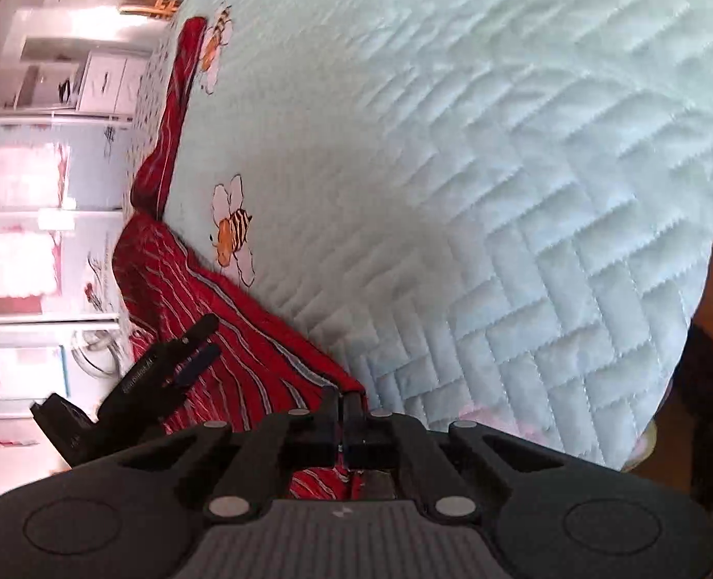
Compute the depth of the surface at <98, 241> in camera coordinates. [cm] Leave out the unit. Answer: 187.8
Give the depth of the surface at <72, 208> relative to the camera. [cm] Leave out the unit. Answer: 174.6
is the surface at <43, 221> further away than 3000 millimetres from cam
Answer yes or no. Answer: no
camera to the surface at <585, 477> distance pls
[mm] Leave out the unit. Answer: 58
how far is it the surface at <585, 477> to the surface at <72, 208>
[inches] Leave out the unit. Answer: 96.1
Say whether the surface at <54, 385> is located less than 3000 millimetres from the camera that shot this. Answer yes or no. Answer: yes
